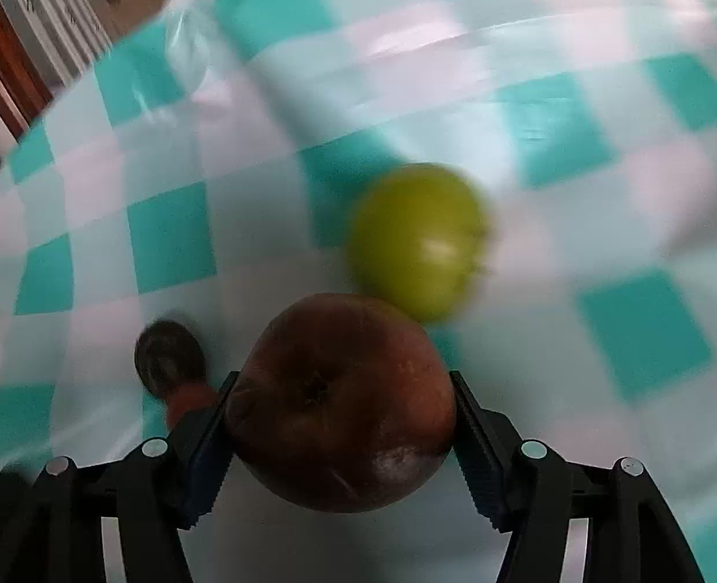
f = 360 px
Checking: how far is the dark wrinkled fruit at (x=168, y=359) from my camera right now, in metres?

0.16 metres.

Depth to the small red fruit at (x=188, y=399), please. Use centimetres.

14 centimetres.

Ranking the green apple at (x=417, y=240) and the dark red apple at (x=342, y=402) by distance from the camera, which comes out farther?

The green apple.

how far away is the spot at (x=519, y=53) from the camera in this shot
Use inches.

5 inches.

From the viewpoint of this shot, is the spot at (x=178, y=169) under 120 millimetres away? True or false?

False.

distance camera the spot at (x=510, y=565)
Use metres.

0.04 metres.

